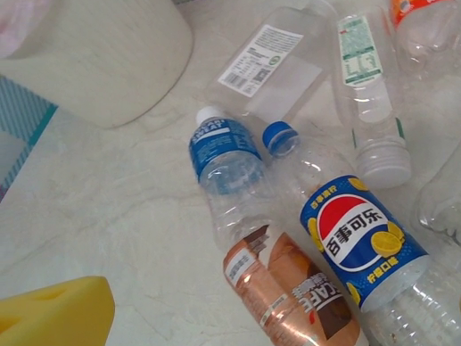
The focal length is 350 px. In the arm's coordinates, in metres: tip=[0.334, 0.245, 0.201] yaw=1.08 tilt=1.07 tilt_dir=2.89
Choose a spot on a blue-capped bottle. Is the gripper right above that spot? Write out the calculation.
Blue-capped bottle: pixel (406, 295)
Going straight down, the gripper lands at: (383, 339)
Offset right in the image ≈ 0.019 m
Offset up in the image ≈ 0.020 m
Image right, in the arm's axes = (cos(yaw), sin(yaw)) = (cos(1.08), sin(1.08)) = (0.471, 0.882)
Image up, in the arm's axes = (-sin(yaw), cos(yaw)) = (-0.882, 0.471)
Move = offset right · image right + offset up · image up = 0.019 · (0.471, 0.882) + 0.020 · (-0.882, 0.471) = (-0.009, 0.026) m
Target = tip + move = (0.334, 0.245) + (-0.009, 0.026) = (0.325, 0.271) m
Distance to move = √((-0.009)² + 0.026²) = 0.028 m
Lined up (within 0.02 m)? 0.028 ≥ 0.02, so no
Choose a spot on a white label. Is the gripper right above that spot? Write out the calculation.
White label: pixel (245, 75)
Going straight down, the gripper lands at: (383, 339)
Offset right in the image ≈ -0.099 m
Offset up in the image ≈ 0.249 m
Image right, in the arm's axes = (cos(yaw), sin(yaw)) = (cos(1.08), sin(1.08)) = (0.471, 0.882)
Image up, in the arm's axes = (-sin(yaw), cos(yaw)) = (-0.882, 0.471)
Move = offset right · image right + offset up · image up = -0.099 · (0.471, 0.882) + 0.249 · (-0.882, 0.471) = (-0.266, 0.030) m
Target = tip + move = (0.334, 0.245) + (-0.266, 0.030) = (0.068, 0.275) m
Distance to move = √((-0.266)² + 0.030²) = 0.268 m
Lined up (within 0.02 m)? 0.268 ≥ 0.02, so no
